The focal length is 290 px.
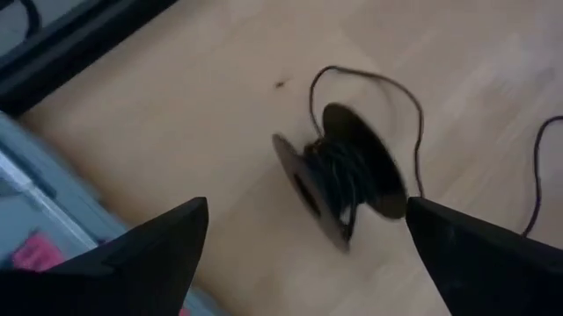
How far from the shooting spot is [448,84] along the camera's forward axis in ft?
0.641

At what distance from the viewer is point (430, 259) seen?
0.304 feet

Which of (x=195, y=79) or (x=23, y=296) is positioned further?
(x=195, y=79)

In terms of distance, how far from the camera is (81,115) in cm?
17.5

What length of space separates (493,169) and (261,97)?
0.161 meters

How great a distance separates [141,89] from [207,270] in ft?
0.395

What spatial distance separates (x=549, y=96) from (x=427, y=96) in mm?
91

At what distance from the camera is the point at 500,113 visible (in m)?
0.195

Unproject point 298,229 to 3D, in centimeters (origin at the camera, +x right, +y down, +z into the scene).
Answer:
(0.9, 4.2, 17.4)

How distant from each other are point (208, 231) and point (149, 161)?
0.056 meters

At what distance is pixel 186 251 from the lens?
3.46 inches

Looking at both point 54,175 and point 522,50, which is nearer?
point 54,175

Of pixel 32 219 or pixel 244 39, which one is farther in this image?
pixel 244 39

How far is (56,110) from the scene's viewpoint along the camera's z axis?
17.4cm

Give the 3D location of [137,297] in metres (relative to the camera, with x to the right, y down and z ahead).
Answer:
(-0.033, 0.031, 0.064)

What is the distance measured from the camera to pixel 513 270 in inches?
2.50

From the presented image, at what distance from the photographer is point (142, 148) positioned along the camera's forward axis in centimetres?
17.5

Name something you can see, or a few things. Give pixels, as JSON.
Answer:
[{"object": "small black round disc spool", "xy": [347, 179]}]
